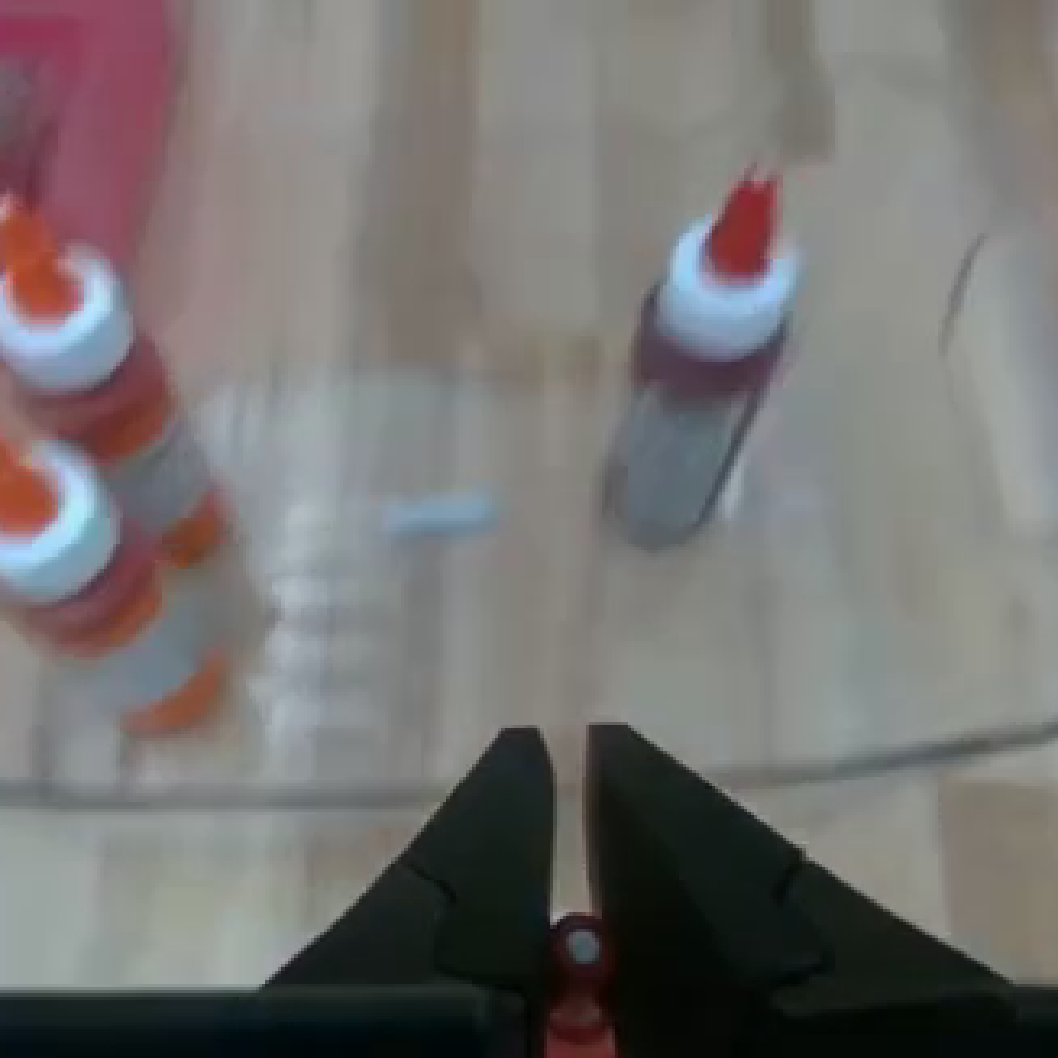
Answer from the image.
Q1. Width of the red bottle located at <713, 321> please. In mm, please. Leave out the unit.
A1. 33

